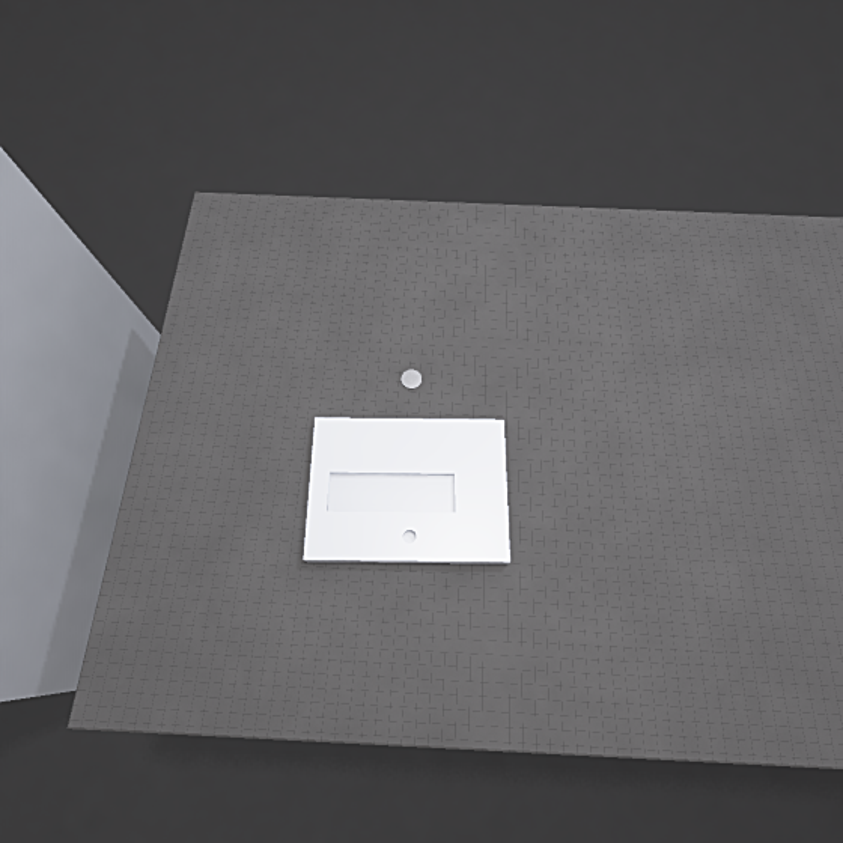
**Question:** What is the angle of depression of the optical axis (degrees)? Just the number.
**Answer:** 69

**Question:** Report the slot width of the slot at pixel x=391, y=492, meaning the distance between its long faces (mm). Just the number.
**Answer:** 40

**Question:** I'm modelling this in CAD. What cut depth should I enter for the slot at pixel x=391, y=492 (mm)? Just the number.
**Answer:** 8

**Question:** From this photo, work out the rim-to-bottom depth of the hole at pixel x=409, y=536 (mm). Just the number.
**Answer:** 10

